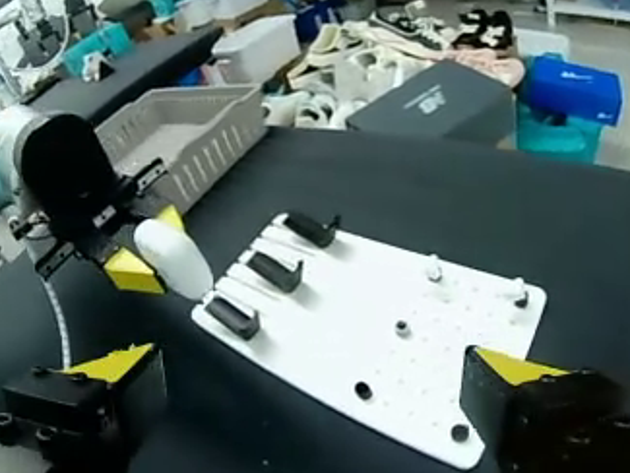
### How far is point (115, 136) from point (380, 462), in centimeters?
Roughly 74.7 cm.

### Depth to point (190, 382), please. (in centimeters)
Point (190, 382) sits about 35.1 cm away.

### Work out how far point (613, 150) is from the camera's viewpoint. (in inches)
Point (613, 150) sits about 53.4 in away.

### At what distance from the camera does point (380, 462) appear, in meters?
About 0.258 m from the camera.

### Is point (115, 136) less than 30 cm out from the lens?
No

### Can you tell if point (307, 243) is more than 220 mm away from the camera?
Yes

